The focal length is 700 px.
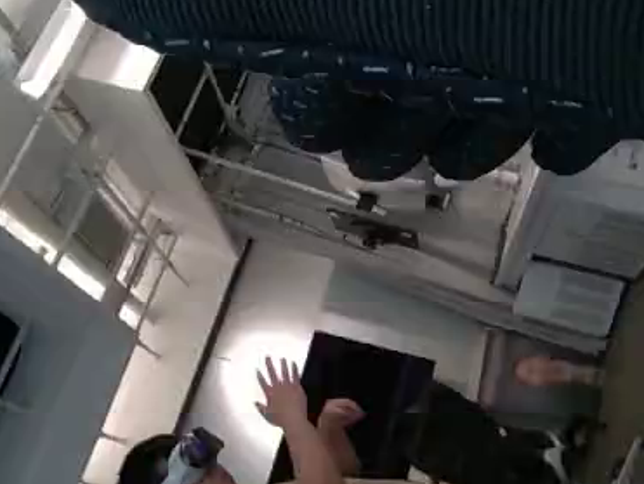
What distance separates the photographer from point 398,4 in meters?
0.095

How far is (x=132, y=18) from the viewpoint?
11.1 cm

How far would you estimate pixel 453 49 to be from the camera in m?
0.094

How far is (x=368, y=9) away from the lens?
9.7 centimetres

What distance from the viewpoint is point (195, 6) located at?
10.6 centimetres

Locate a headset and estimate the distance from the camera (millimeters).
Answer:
(183, 467), 1284 millimeters

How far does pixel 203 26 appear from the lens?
10.7 centimetres

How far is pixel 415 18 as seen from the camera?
3.73 inches
